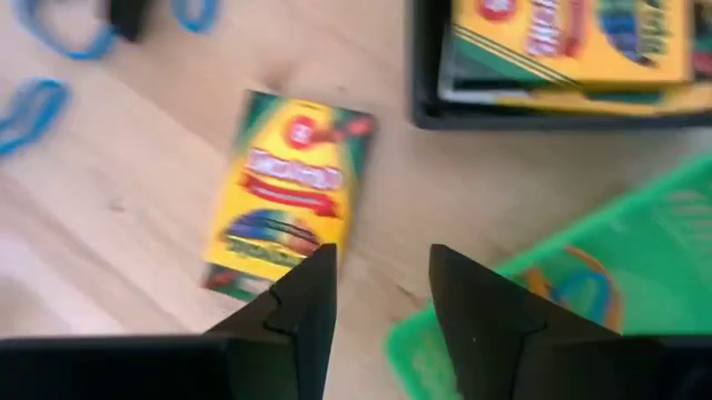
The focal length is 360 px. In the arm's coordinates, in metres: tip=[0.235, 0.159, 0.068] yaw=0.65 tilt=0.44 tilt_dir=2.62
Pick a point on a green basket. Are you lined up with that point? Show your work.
Green basket: pixel (656, 250)
Going straight down, the gripper lands at: (403, 239)
Offset right in the picture ~ 0.120 m
Offset up in the picture ~ -0.004 m
Picture right, in the arm's axes = (cos(yaw), sin(yaw)) = (cos(0.65), sin(0.65)) = (0.796, 0.605)
Picture up, in the arm's axes = (-sin(yaw), cos(yaw)) = (-0.605, 0.796)
Move = offset right * picture right + offset up * picture up = 0.120 * (0.796, 0.605) + (-0.004) * (-0.605, 0.796) = (0.098, 0.069) m
Goal = tip + move = (0.235, 0.159) + (0.098, 0.069) = (0.333, 0.228) m
Distance to move = sqrt(0.098**2 + 0.069**2) = 0.120 m
Lined up (within 0.02 m)? 0.120 >= 0.02, so no
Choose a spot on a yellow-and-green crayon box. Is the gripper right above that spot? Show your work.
Yellow-and-green crayon box: pixel (287, 197)
Going straight down, the gripper lands at: (403, 239)
Offset right in the picture ~ -0.059 m
Offset up in the picture ~ 0.023 m
Picture right, in the arm's axes = (cos(yaw), sin(yaw)) = (cos(0.65), sin(0.65)) = (0.796, 0.605)
Picture up, in the arm's axes = (-sin(yaw), cos(yaw)) = (-0.605, 0.796)
Move = offset right * picture right + offset up * picture up = -0.059 * (0.796, 0.605) + 0.023 * (-0.605, 0.796) = (-0.061, -0.017) m
Goal = tip + move = (0.235, 0.159) + (-0.061, -0.017) = (0.174, 0.142) m
Distance to move = sqrt((-0.061)**2 + (-0.017)**2) = 0.063 m
Lined up (within 0.02 m)? 0.063 >= 0.02, so no
